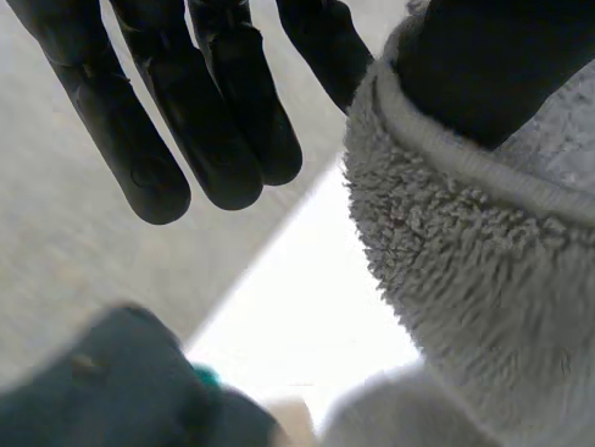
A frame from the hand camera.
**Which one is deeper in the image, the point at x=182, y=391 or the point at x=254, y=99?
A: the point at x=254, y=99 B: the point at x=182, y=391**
B

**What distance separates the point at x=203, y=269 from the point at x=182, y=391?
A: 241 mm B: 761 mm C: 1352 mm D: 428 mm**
D

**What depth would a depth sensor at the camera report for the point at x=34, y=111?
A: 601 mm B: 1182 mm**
A

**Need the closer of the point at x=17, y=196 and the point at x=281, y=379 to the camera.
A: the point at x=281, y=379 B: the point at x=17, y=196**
A

